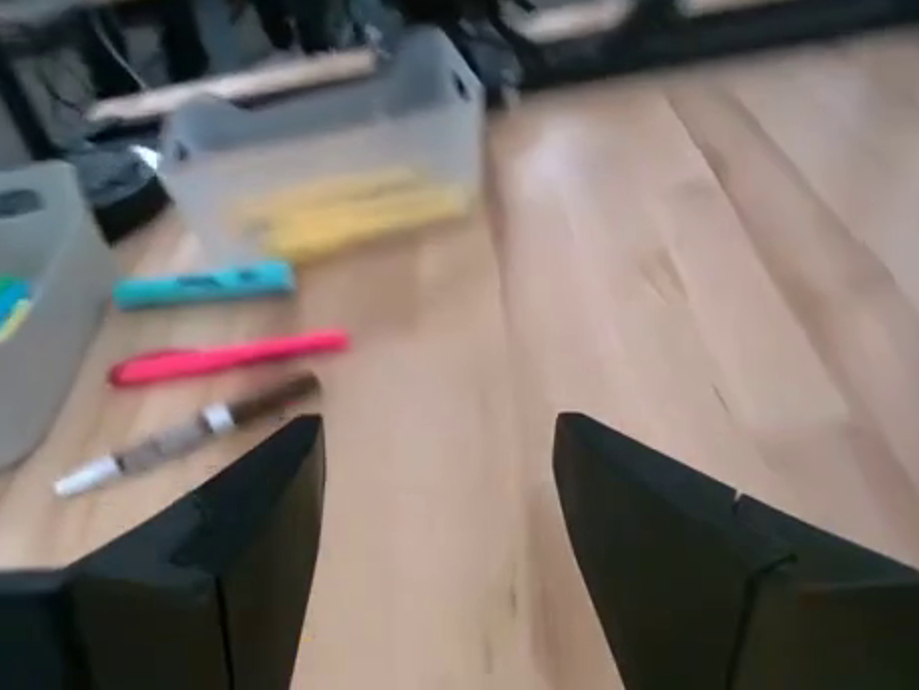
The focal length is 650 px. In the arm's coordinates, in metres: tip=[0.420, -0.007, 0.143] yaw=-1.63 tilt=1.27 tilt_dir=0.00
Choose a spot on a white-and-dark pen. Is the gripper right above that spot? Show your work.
White-and-dark pen: pixel (185, 436)
Going straight down, the gripper lands: below the image
Gap right in the image ≈ -0.140 m
Gap up in the image ≈ 0.154 m
Image right, in the arm's axes = (cos(yaw), sin(yaw)) = (cos(-1.63), sin(-1.63)) = (-0.059, -0.998)
Image up, in the arm's axes = (-sin(yaw), cos(yaw)) = (0.998, -0.059)
Move = gap right * image right + gap up * image up = -0.140 * (-0.059, -0.998) + 0.154 * (0.998, -0.059) = (0.162, 0.131) m
Goal = tip + move = (0.420, -0.007) + (0.162, 0.131) = (0.582, 0.124) m
Distance to move = sqrt(0.162^2 + 0.131^2) = 0.208 m
Lined up (within 0.02 m)? 0.208 >= 0.02, so no
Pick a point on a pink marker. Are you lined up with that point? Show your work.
Pink marker: pixel (227, 356)
Going straight down, the gripper lands: below the image
Gap right in the image ≈ -0.124 m
Gap up in the image ≈ 0.202 m
Image right, in the arm's axes = (cos(yaw), sin(yaw)) = (cos(-1.63), sin(-1.63)) = (-0.059, -0.998)
Image up, in the arm's axes = (-sin(yaw), cos(yaw)) = (0.998, -0.059)
Move = gap right * image right + gap up * image up = -0.124 * (-0.059, -0.998) + 0.202 * (0.998, -0.059) = (0.209, 0.112) m
Goal = tip + move = (0.420, -0.007) + (0.209, 0.112) = (0.629, 0.105) m
Distance to move = sqrt(0.209^2 + 0.112^2) = 0.237 m
Lined up (within 0.02 m)? 0.237 >= 0.02, so no
